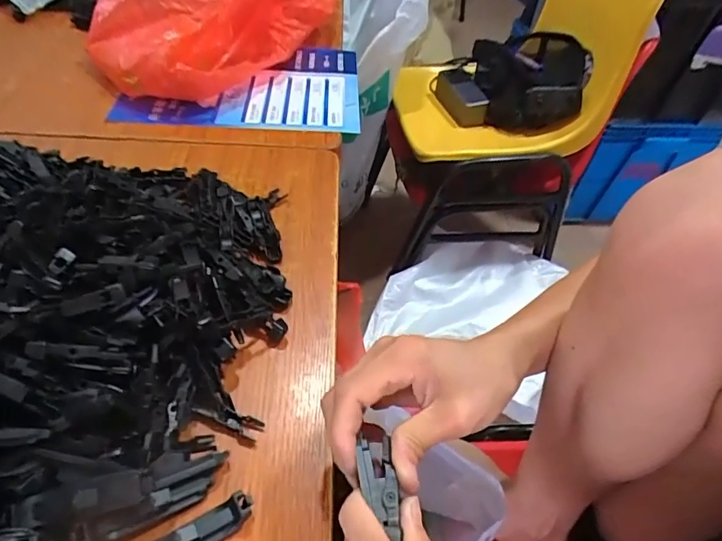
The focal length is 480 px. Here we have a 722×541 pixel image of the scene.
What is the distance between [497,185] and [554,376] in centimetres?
64.6

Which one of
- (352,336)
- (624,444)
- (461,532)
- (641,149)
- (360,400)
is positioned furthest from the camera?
(641,149)

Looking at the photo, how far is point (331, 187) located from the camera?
47.7cm

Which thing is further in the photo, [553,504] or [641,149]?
[641,149]

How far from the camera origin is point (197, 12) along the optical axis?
58.9cm

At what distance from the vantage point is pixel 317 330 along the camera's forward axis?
36.4 centimetres

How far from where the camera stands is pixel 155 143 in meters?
0.510

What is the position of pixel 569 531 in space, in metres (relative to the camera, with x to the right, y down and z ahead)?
(0.178, 0.225, 0.420)

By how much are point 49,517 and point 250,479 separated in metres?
0.110

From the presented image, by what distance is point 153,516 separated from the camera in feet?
0.853

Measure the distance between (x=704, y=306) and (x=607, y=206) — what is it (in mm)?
1269

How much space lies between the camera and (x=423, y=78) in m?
1.082

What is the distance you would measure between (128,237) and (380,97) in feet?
2.446

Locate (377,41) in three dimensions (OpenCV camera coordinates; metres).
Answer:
(0.027, -0.395, 0.842)

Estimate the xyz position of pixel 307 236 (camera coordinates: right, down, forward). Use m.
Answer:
(-0.050, -0.030, 0.432)

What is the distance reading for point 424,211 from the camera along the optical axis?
0.921 meters

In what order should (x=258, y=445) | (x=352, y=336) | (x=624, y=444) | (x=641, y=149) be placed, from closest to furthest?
(x=624, y=444) → (x=258, y=445) → (x=352, y=336) → (x=641, y=149)

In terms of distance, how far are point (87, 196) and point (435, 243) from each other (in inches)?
28.58

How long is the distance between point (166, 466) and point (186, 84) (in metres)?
0.419

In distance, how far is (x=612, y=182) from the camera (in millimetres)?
1305

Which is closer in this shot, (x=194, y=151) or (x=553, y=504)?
(x=553, y=504)

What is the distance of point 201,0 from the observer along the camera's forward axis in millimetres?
597
